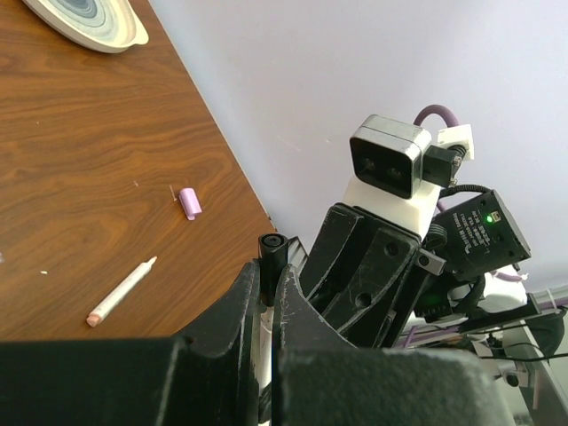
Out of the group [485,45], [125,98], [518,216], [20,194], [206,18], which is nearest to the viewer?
[20,194]

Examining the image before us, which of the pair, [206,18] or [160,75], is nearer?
[160,75]

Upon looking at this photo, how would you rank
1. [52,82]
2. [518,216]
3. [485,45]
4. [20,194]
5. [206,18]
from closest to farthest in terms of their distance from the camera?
[20,194] < [52,82] < [485,45] < [518,216] < [206,18]

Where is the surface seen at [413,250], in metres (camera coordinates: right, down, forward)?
(0.068, 0.019, 0.189)

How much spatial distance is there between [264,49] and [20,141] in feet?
1.55

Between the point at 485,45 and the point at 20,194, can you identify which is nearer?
the point at 20,194

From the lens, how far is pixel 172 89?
1.947ft

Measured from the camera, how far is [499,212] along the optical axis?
24.0cm

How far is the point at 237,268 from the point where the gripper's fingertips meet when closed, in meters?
0.42

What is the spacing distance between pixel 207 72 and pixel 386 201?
2.051ft

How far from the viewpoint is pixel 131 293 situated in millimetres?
375

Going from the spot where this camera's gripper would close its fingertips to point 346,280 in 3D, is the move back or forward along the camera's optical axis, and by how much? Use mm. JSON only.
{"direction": "forward", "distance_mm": 69}

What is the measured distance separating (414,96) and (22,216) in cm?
60.1

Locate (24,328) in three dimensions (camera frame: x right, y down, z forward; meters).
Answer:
(-0.215, 0.091, 0.278)

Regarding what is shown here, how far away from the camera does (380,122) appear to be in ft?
0.67

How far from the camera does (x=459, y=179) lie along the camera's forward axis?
0.64 meters

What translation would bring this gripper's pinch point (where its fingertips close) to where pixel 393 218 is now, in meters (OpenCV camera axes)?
(0.073, -0.023, 0.066)

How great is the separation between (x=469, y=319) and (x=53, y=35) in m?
0.69

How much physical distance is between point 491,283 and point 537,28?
0.42 meters

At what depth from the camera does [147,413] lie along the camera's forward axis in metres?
0.04

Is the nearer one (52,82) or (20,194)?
(20,194)

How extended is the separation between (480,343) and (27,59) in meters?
0.92

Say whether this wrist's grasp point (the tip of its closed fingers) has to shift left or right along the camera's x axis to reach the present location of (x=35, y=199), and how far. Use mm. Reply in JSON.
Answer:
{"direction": "left", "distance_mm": 232}

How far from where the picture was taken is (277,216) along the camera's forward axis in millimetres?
781

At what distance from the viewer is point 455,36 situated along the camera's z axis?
57.1 centimetres

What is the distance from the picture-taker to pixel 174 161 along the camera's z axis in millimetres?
524

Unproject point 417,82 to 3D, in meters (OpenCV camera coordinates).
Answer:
(0.227, -0.238, 0.611)
